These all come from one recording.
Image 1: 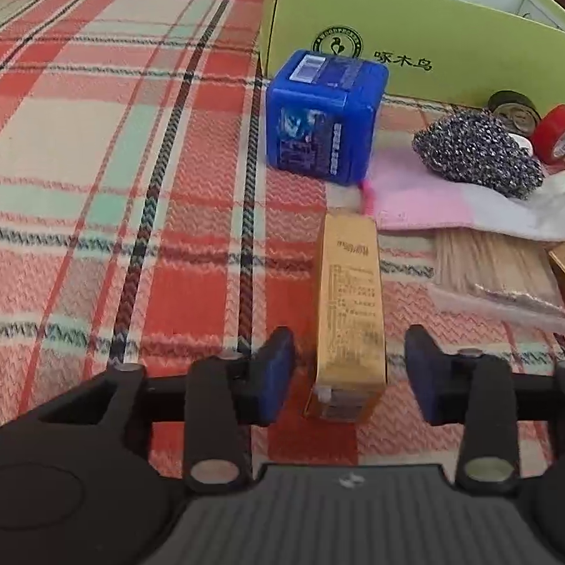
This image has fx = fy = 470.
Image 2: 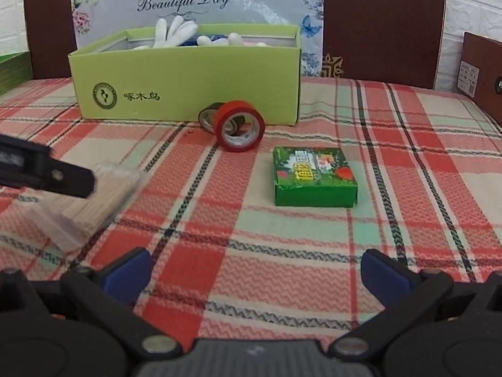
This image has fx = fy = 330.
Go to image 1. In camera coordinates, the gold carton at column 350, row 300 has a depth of 0.155 m.
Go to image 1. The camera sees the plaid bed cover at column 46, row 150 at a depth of 0.220 m.
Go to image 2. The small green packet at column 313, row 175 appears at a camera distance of 0.243 m.
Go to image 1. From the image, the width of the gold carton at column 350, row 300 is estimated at 0.022 m.
